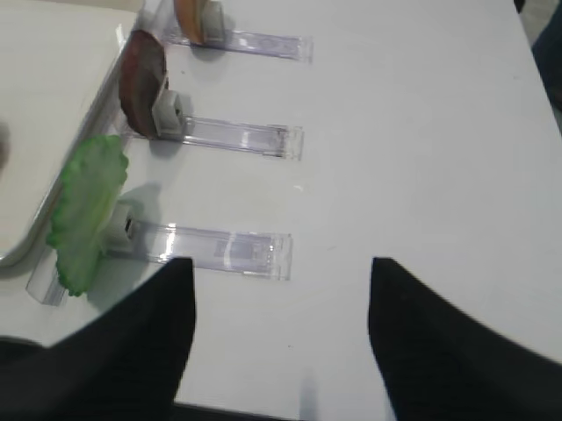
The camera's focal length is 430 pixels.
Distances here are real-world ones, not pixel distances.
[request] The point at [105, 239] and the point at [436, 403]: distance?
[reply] around 29.6 cm
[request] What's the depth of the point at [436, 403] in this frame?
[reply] around 7.8 cm
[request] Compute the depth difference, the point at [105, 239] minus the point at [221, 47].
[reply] around -17.6 cm
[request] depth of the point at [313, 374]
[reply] around 30.4 cm
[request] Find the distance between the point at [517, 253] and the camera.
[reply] around 37.5 cm
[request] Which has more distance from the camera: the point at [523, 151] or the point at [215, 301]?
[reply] the point at [523, 151]
